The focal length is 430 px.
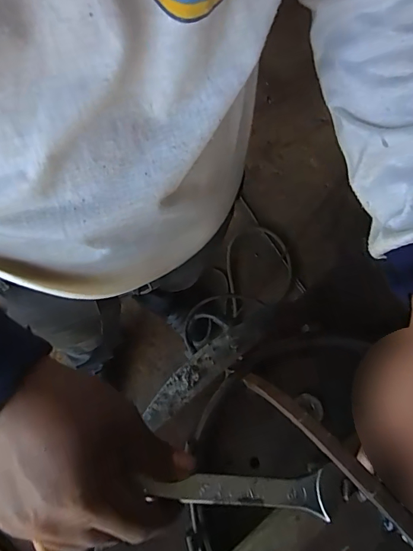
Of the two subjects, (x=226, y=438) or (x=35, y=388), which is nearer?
(x=35, y=388)

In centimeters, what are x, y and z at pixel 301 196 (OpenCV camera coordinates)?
(31.5, -27.0, 142.0)

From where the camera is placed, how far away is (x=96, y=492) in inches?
9.51

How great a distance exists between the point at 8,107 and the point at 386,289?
1151mm

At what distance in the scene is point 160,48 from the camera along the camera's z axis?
0.186 m

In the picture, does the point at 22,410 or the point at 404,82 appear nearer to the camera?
the point at 404,82

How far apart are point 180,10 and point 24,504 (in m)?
0.266

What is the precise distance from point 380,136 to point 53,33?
17.5 cm

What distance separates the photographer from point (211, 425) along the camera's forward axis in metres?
0.360

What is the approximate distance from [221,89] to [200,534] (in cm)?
30.7

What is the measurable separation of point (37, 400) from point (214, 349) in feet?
0.571

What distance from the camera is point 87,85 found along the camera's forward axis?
0.188 m

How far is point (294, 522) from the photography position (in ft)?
0.990

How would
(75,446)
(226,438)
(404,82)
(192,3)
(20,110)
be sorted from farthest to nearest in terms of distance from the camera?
(226,438) → (75,446) → (404,82) → (20,110) → (192,3)

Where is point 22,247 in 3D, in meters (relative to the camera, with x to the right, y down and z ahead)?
(-0.112, -0.018, 0.257)

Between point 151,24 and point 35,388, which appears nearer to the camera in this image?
point 151,24

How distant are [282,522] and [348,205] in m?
1.165

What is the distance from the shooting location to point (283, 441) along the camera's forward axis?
365mm

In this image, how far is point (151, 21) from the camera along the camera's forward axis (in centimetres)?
17.7

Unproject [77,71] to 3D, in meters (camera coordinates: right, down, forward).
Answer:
(-0.058, -0.092, 0.185)

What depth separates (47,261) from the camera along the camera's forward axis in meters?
0.271

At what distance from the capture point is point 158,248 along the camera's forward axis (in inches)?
11.44

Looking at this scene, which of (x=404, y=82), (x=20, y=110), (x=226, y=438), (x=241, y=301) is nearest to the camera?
(x=20, y=110)
